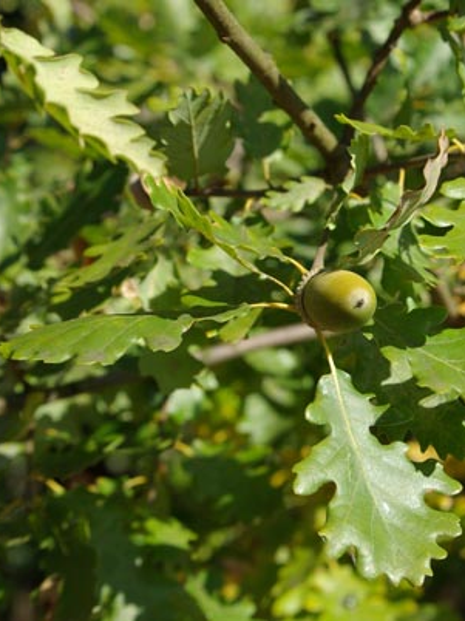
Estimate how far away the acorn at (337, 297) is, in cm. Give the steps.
Opposite edges: (296, 301), (377, 301)
Real span ≈ 2.2 cm
Apparent span = 377 − 296 = 81 px
Focal length ≈ 1840 px
Depth = focal length × real span ÷ apparent span = 1840 × 2.2 ÷ 81 = 50.0 cm
